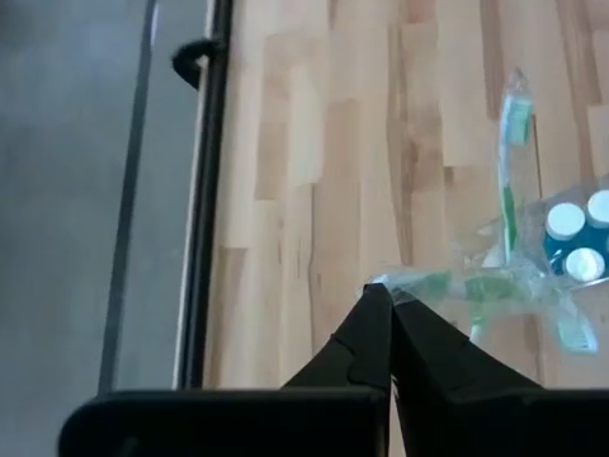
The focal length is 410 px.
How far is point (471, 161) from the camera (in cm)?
40.2
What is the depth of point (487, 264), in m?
0.38
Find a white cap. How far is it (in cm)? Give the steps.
Position in the image: (565, 216)
Edge pixels: (565, 203), (565, 240)
Size in pixels = 240 - 203 = 37 px
Real size ≈ 2.5 cm
Distance from the camera = focal length · real size / size in pixels = 410 · 2.5 / 37 = 27.7 cm
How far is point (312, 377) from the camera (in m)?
0.06
